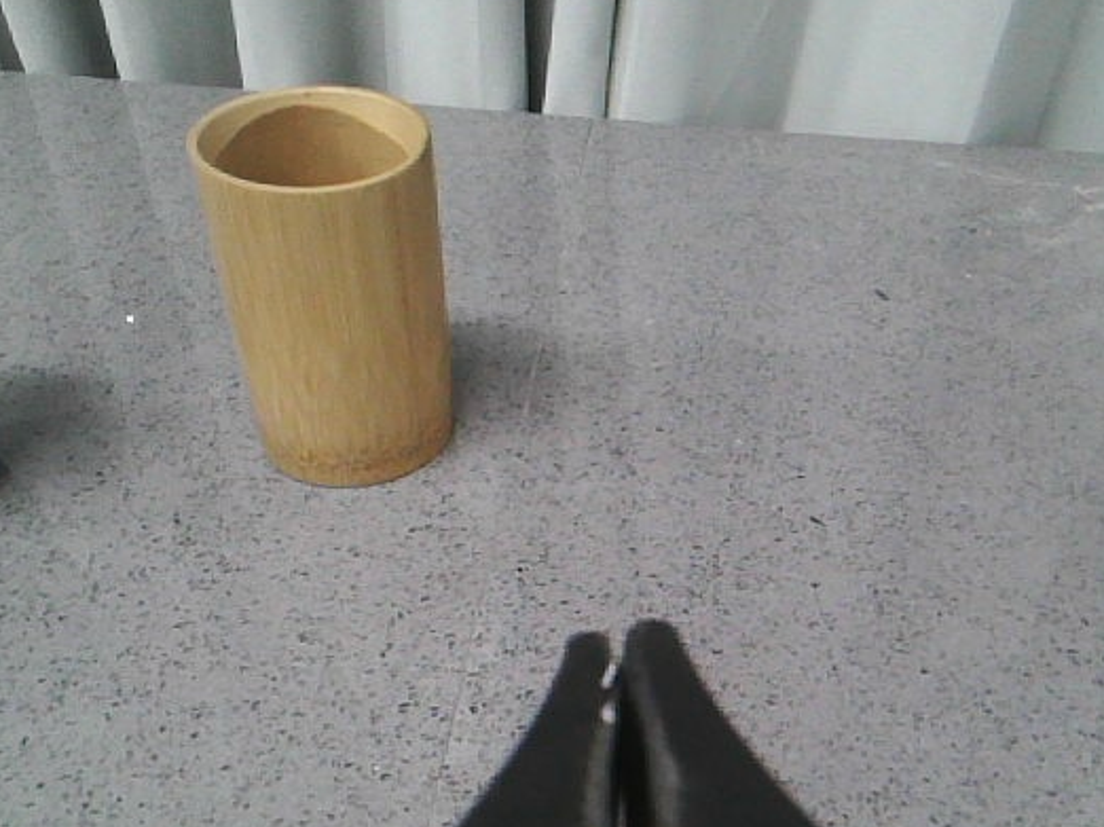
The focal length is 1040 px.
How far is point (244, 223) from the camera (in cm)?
32.5
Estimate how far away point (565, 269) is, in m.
0.538
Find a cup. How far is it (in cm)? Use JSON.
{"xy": [318, 193], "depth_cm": 32.2}
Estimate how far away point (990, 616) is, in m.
0.372
